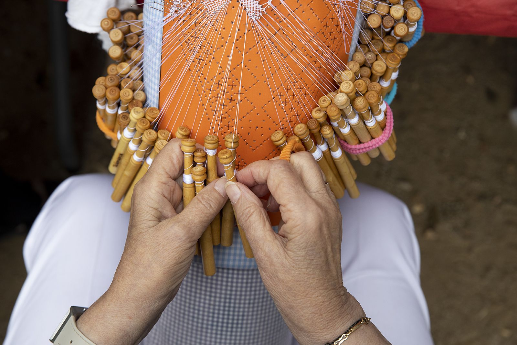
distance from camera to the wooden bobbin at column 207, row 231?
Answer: 63.7 cm
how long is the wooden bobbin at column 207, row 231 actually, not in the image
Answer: 9.7 cm
